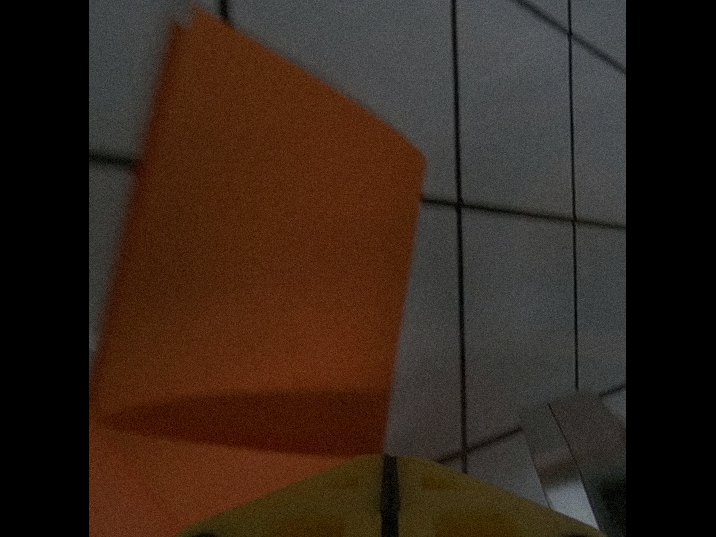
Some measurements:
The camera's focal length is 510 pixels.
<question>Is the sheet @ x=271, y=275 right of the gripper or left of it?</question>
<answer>left</answer>
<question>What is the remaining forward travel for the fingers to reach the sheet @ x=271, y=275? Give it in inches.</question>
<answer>2.6 inches</answer>
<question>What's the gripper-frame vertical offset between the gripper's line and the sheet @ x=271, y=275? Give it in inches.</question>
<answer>up: 0.4 inches</answer>
